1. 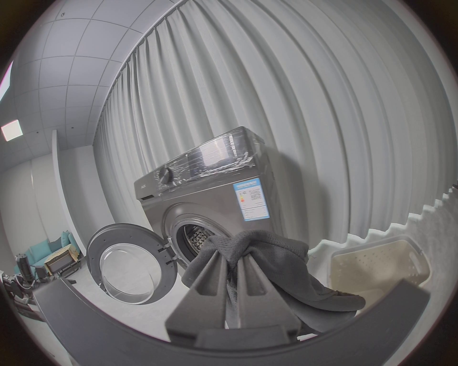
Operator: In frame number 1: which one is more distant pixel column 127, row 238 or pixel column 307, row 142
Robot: pixel column 307, row 142
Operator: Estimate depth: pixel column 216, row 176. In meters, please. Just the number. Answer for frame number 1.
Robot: 0.330
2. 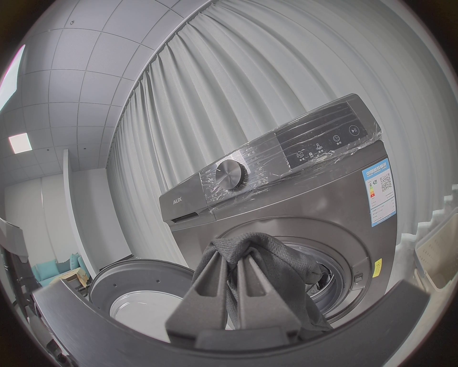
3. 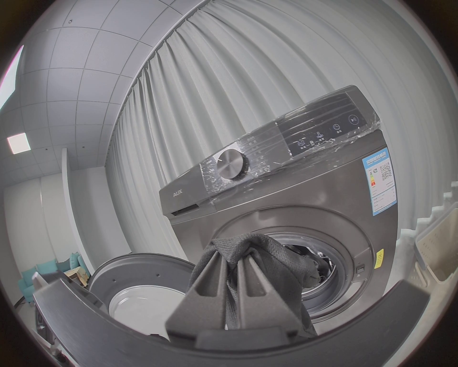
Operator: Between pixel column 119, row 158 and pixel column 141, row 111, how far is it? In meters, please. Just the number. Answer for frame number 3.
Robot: 1.390
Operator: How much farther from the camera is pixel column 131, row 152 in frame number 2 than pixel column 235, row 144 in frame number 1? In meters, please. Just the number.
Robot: 1.323
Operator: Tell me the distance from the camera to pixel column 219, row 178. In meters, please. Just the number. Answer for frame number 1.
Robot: 0.330
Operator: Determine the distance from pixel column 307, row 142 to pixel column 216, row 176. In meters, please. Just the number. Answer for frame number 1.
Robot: 0.637
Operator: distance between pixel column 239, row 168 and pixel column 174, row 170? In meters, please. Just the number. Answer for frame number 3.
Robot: 1.042
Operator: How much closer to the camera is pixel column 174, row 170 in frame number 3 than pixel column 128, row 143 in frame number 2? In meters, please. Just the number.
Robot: 0.577
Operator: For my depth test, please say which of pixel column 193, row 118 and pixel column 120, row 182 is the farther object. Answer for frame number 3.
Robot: pixel column 120, row 182
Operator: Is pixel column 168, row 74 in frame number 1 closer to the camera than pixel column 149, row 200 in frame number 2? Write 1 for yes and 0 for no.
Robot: 1
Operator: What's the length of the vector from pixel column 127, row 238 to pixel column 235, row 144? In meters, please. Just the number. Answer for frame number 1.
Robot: 0.587
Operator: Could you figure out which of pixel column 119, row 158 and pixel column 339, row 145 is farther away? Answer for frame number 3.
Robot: pixel column 119, row 158
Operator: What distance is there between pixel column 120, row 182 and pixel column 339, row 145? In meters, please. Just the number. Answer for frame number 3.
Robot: 3.203
